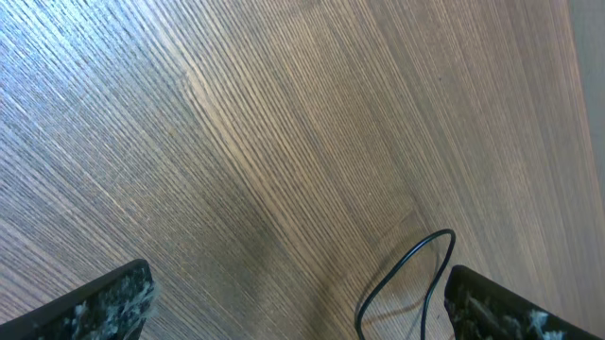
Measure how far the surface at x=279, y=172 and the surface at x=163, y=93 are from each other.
7.7 centimetres.

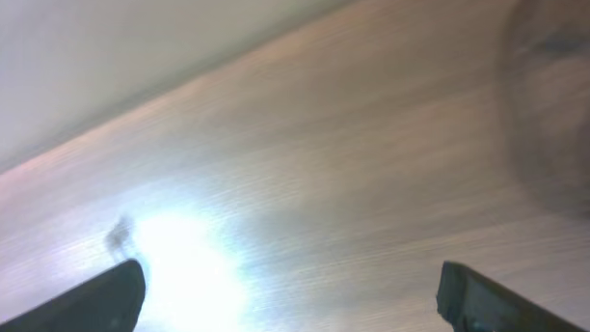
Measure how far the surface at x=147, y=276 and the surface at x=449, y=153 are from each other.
33.8 centimetres.

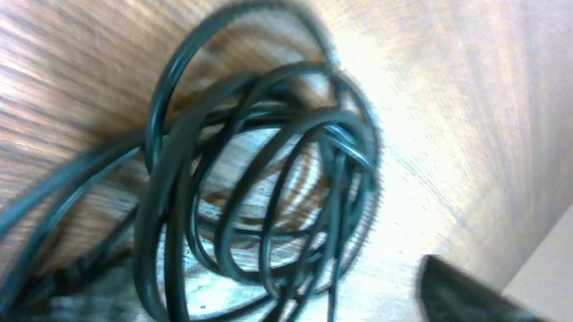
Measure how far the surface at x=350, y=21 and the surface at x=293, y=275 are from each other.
9.9 centimetres.

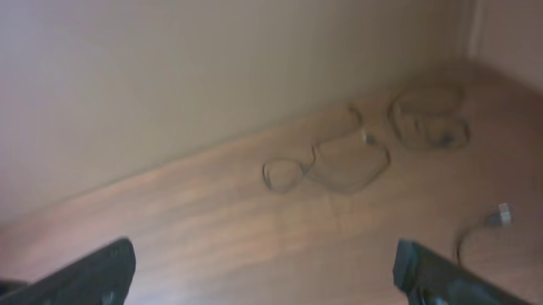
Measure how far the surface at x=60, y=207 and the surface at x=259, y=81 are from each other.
69.2 centimetres.

